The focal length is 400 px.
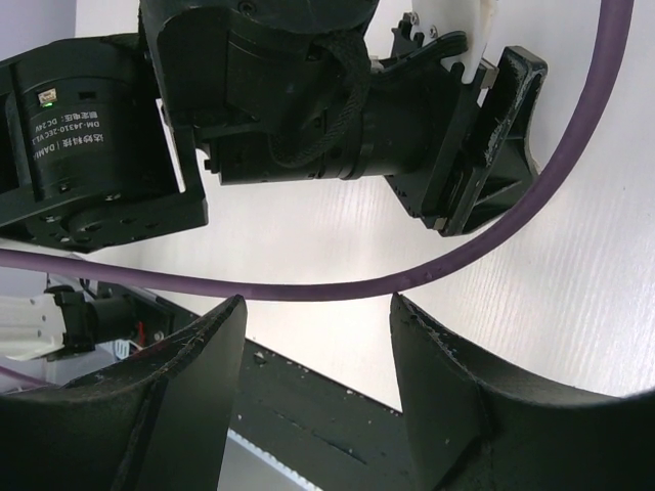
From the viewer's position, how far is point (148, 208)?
6.25 inches

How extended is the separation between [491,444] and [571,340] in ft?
0.880

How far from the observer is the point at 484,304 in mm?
316

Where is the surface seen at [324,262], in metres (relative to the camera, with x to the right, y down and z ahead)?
(-0.002, 0.013, 0.401)

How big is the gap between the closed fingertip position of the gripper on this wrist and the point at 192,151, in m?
0.074

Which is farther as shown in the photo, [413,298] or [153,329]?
[153,329]

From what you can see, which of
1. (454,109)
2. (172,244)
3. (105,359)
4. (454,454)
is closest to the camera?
(454,454)

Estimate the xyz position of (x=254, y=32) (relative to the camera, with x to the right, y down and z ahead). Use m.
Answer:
(-0.021, -0.062, 0.113)

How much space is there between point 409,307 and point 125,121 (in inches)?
5.12

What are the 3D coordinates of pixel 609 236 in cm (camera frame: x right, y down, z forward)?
(19.0, -0.8, 26.7)

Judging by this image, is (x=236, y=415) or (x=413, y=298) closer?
(x=413, y=298)

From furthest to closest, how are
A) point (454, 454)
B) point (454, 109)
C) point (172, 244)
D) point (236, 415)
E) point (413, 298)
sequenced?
point (172, 244)
point (236, 415)
point (413, 298)
point (454, 109)
point (454, 454)

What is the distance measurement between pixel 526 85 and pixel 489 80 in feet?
0.051

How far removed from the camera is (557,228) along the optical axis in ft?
0.932

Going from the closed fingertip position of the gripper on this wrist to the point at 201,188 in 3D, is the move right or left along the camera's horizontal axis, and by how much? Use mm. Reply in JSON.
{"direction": "left", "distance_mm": 48}

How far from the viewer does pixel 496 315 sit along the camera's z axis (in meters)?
0.310

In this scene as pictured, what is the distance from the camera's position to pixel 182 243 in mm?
531

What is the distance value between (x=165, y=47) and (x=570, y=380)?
0.317 meters

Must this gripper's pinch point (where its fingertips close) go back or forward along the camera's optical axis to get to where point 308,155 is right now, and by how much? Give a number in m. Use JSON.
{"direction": "forward", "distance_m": 0.027}

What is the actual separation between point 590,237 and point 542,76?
0.150 metres

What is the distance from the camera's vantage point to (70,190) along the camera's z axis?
0.471 ft

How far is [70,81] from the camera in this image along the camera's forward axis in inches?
5.98

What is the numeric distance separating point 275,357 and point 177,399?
37.8 centimetres

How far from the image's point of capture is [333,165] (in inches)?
7.70

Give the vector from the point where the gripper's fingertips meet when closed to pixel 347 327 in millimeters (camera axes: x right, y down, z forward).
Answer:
(23, 56, 241)

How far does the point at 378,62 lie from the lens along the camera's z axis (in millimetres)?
195

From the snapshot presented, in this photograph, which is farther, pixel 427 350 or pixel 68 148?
pixel 68 148
